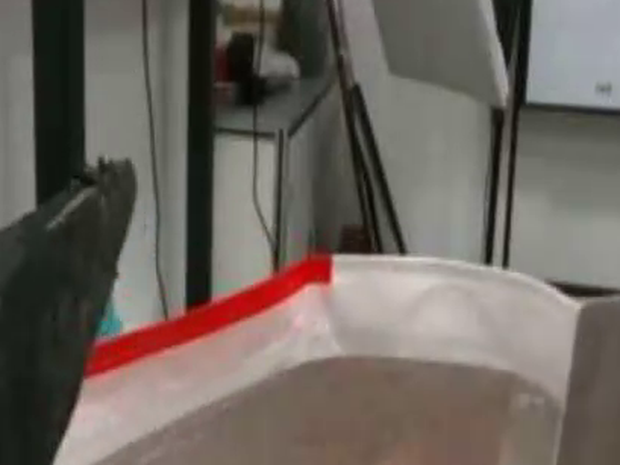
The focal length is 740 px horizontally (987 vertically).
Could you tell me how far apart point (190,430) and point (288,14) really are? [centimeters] 226 centimeters.
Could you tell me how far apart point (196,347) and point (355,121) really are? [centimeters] 240 centimeters.
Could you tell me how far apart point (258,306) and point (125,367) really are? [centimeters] 5 centimeters.
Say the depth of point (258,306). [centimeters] 28 centimeters.
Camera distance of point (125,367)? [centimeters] 25 centimeters.
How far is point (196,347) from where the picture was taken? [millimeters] 262 millimeters.
